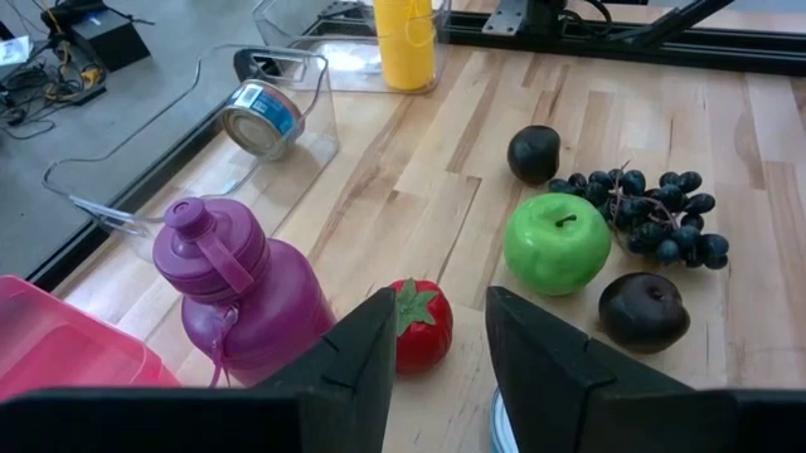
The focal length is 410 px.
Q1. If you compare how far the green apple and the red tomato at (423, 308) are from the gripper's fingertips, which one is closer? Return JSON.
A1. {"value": "red tomato"}

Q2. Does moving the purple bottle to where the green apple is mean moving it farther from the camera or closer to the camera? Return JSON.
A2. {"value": "farther"}

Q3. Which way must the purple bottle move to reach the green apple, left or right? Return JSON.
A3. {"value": "right"}

